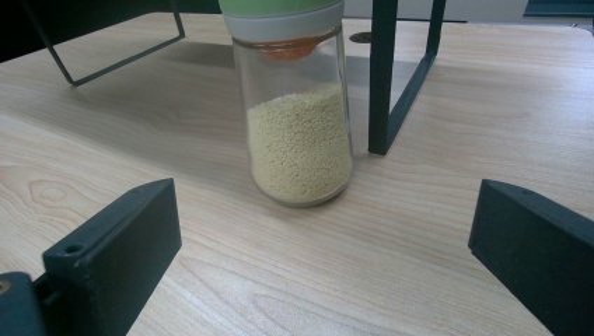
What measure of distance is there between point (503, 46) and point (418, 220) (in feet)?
0.981

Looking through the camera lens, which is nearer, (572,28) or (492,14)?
(572,28)

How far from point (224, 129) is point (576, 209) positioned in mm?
245

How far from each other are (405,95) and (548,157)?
0.116 metres

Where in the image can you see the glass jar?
(299,126)

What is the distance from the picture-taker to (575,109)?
0.240m

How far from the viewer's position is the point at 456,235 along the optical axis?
0.161m

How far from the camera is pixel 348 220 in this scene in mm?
176

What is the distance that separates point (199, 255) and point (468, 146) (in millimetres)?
195

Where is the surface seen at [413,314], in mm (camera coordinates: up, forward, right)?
(-64, 133, 52)

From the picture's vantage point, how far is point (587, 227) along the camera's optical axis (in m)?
0.063

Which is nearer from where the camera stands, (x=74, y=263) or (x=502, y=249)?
(x=74, y=263)

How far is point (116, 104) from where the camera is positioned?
1.068 feet

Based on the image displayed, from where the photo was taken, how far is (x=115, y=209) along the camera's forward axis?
2.91 inches

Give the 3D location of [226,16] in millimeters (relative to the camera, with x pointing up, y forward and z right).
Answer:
(65, 128, -29)

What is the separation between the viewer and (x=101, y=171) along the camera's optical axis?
0.235 m

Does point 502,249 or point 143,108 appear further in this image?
point 143,108

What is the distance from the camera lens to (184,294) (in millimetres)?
150
